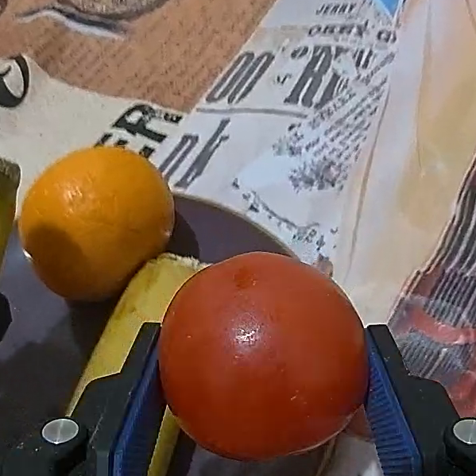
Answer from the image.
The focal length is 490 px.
> Looking at the tomato, how wide is it (cm)? A rough figure will do.
4
> Can you tell how far the printed newspaper-style cloth is from the camera (cm)? A rough figure will do.
25
